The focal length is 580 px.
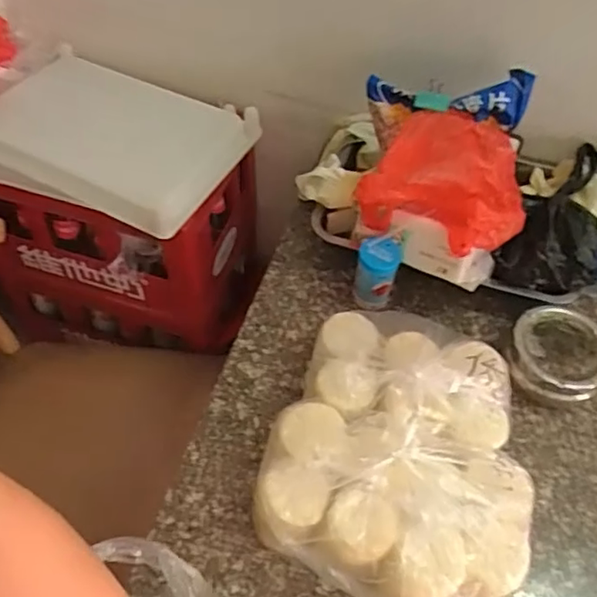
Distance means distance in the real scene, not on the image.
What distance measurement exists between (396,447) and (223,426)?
0.678 ft

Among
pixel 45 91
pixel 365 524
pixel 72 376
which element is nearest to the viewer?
pixel 365 524

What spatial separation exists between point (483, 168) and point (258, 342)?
1.084 ft

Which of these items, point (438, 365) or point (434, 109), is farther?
point (434, 109)

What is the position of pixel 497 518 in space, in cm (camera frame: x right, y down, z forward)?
(18.0, 19.9, 52.7)

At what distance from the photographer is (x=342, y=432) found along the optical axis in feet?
1.900

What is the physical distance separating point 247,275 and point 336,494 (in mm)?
650

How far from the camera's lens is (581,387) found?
641 mm

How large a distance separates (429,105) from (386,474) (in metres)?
0.451

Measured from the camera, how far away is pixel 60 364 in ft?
3.459

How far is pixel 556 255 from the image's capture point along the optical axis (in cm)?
68.4

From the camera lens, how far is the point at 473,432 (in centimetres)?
59.8

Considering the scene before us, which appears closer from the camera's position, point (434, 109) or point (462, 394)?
point (462, 394)

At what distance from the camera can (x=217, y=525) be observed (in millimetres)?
590

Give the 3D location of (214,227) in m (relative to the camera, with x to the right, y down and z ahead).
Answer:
(-0.141, -0.118, 0.980)

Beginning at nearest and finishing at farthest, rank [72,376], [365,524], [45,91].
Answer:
[365,524] < [45,91] < [72,376]

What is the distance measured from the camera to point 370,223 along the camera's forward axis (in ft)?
2.415

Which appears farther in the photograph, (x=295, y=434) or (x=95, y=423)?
(x=95, y=423)

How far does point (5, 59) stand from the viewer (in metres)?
0.877

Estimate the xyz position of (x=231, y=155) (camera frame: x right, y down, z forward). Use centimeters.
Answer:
(-9.5, -20.3, 83.0)

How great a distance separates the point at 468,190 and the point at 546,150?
26.0cm

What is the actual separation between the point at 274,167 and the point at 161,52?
26.5cm

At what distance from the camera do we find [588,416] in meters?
0.676
